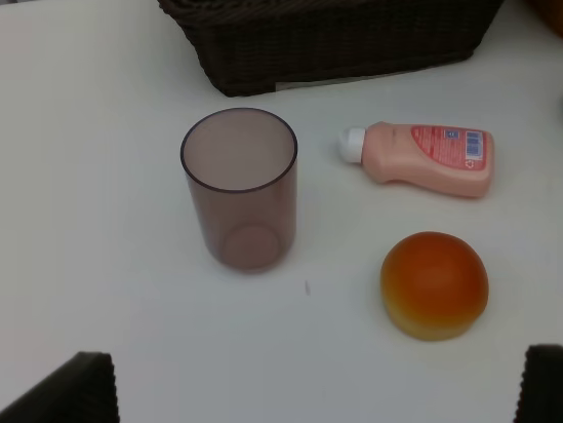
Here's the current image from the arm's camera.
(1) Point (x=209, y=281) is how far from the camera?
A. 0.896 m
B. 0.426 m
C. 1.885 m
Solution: B
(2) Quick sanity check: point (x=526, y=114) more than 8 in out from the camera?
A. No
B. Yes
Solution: B
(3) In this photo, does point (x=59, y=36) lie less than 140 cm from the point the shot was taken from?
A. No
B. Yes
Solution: B
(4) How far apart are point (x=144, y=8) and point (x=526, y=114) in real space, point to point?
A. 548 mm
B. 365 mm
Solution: B
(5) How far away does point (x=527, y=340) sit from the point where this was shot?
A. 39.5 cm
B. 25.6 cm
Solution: A
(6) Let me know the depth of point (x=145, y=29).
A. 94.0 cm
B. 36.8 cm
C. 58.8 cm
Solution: C
